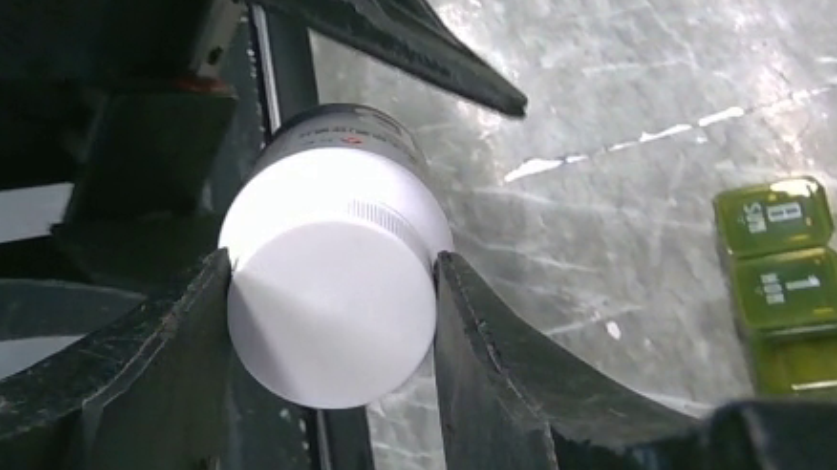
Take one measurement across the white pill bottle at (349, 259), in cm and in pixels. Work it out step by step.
Real span ≈ 4.2 cm
Edge pixels: (222, 233), (432, 276)
Span in the image = sqrt((432 - 222)^2 + (276 - 233)^2) = 214 px
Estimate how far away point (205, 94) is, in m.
0.213
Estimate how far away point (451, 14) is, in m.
0.418
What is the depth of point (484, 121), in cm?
39.7
